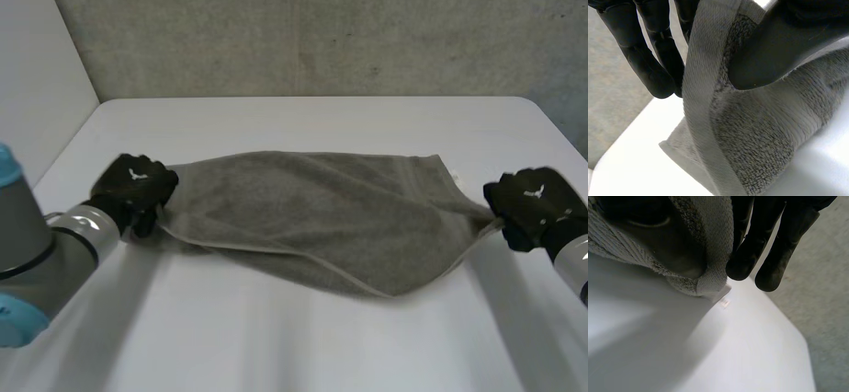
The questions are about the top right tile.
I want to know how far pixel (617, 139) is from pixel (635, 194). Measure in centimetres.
Looks like 33.7 cm.
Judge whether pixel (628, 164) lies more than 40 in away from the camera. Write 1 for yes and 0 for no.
0
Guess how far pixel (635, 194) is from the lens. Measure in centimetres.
It's roughly 31.9 cm from the lens.
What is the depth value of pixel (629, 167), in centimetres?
Around 40.5 cm.
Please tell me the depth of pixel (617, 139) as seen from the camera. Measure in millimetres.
Looks like 594 mm.
